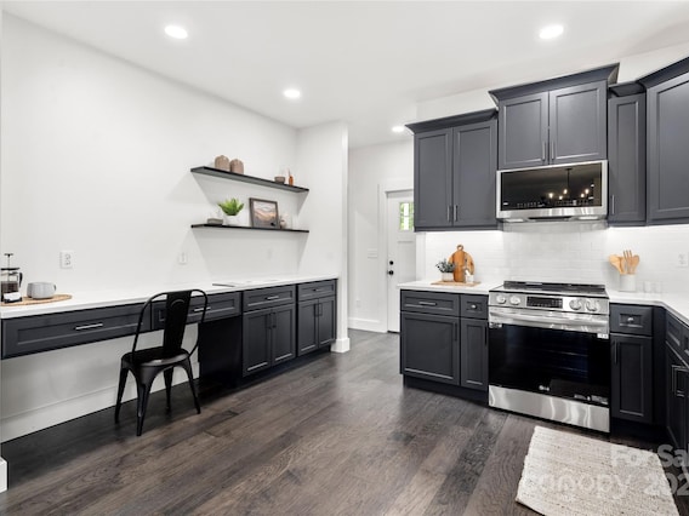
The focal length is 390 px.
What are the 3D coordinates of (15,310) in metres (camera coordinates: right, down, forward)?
(-1.81, 0.29, 2.16)

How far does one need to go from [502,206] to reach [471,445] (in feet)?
6.26

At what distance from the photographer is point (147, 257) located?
345 centimetres

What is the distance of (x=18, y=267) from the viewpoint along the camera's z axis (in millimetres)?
2642

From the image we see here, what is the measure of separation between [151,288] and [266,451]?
1.74 metres

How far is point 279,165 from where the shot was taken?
4895 mm

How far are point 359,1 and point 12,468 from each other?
11.5ft

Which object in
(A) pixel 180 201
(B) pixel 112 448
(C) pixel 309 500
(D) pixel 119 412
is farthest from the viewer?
(A) pixel 180 201

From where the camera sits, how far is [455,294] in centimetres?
330

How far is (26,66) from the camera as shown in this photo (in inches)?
108

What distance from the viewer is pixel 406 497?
199 centimetres

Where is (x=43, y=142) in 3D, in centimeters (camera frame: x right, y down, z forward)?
(-216, -83, 281)

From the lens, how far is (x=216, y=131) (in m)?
4.10

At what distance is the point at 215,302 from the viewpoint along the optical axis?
10.8 ft

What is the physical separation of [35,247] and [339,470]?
255 cm

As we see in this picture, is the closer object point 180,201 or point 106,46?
point 106,46

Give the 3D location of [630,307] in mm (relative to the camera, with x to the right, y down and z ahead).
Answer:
(1941, 334, 2632)

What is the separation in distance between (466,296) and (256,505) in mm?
2156

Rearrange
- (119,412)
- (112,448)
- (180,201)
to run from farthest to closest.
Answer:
(180,201) > (119,412) > (112,448)

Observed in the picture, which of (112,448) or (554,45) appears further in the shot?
(554,45)

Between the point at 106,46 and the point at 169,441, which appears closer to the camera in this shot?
the point at 169,441

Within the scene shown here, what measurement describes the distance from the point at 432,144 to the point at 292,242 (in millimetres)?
2207

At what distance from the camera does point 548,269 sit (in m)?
3.51
